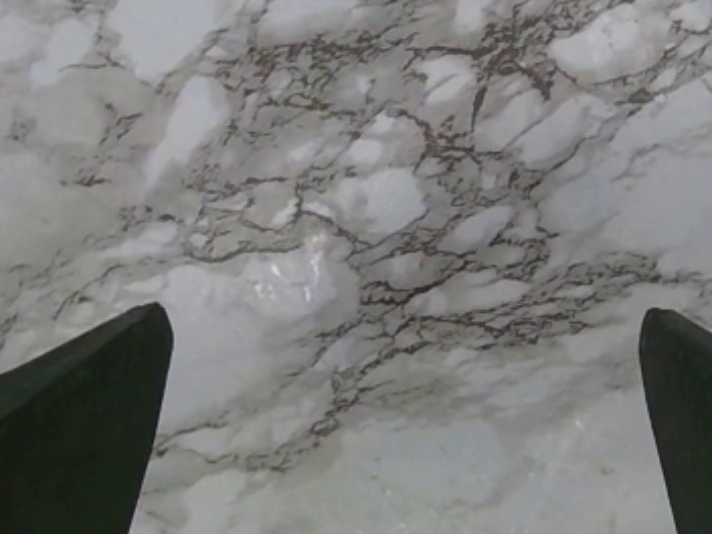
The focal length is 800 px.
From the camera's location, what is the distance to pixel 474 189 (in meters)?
0.264

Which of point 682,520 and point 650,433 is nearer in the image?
point 682,520

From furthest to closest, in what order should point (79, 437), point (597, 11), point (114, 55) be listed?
point (114, 55), point (597, 11), point (79, 437)

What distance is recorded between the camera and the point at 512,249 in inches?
10.42

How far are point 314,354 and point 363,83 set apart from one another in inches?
3.68

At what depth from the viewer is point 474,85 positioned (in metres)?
0.261

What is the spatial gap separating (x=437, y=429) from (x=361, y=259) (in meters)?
0.064

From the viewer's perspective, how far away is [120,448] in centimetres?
13.3

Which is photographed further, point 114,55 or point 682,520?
point 114,55

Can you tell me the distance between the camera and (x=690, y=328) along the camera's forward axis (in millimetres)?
126

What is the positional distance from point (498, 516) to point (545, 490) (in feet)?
0.061

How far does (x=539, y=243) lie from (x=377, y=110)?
0.071 m

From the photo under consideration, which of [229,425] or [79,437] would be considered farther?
[229,425]

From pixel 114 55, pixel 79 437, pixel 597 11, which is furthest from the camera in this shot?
pixel 114 55

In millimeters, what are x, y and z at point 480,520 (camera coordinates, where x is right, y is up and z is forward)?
(43, -87, 275)

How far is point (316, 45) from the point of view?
0.266m

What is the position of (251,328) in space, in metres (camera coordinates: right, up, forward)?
(-0.035, -0.021, 0.278)

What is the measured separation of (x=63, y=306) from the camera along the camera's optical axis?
285mm

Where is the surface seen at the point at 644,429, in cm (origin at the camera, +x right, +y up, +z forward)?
(9.9, -5.6, 26.5)

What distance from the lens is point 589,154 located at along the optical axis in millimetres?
259

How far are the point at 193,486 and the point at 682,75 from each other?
8.60 inches

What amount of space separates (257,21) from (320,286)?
9.2 centimetres

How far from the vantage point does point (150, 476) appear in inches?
11.30
